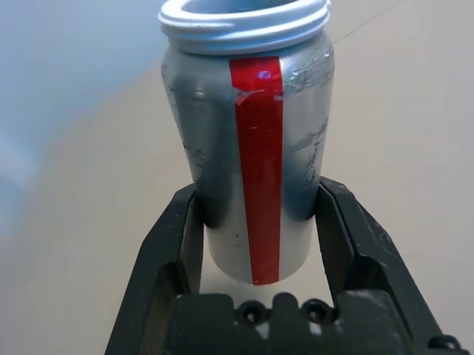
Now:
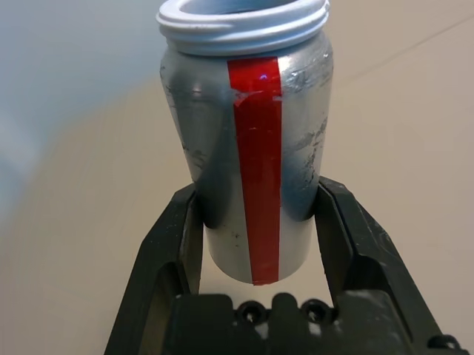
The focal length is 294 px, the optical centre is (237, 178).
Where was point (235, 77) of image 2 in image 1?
moved
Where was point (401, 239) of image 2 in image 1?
[408, 161]
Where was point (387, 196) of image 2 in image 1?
[388, 128]
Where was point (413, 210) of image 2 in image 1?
[416, 134]
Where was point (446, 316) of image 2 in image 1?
[462, 217]
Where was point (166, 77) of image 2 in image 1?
on the gripper
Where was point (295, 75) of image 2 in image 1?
moved
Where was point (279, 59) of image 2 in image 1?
moved
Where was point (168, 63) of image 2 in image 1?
on the gripper
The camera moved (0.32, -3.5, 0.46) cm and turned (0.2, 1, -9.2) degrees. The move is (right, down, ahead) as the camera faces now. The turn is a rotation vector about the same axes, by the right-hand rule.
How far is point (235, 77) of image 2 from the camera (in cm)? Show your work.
Match in image 1: it moved, so can't triangulate
Estimated depth ≈ 6.7 cm
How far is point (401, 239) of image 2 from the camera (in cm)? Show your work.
Match in image 1: (408, 161)
Lens distortion: small
Corrected for the turn = (408, 161) rotated by (-0.2, -1, 9.2) degrees = (402, 189)
Shift in y = 189 − 239 = -50 px
Pixels from centre = 189 − 178 = 11 px
Depth = (focal length × move down − pixels from centre × move ahead) ÷ shift = (294 × (-3.5) − 11 × 0.46) ÷ (-50) = (-1029 − 5.06) ÷ (-50) = -1034.06 ÷ (-50) = 20.7 cm
